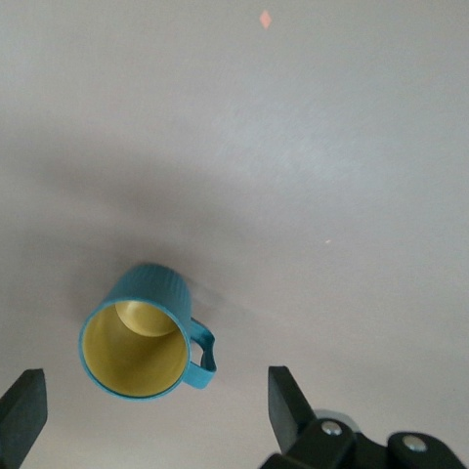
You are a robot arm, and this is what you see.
Figure out the distance from the fingertips to the cup at pixel (146, 332). (in centimetres) 20.5
